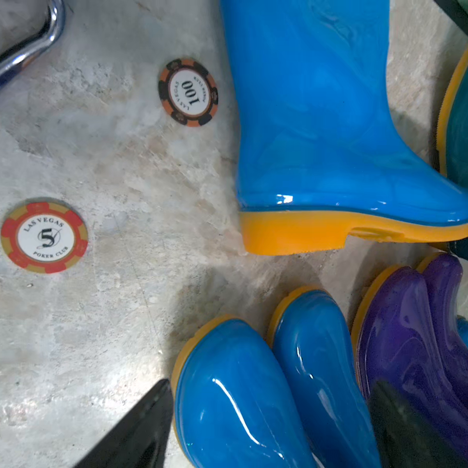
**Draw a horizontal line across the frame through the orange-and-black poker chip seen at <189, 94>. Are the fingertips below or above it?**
Below.

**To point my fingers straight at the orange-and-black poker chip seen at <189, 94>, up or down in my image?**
up

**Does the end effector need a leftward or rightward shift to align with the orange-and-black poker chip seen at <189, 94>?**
left

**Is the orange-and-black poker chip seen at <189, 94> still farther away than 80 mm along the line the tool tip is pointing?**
Yes.

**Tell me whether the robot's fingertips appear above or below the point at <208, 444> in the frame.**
Above.

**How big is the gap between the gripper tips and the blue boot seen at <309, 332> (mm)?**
126

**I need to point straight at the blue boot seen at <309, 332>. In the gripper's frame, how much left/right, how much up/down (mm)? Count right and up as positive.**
[31, -73]

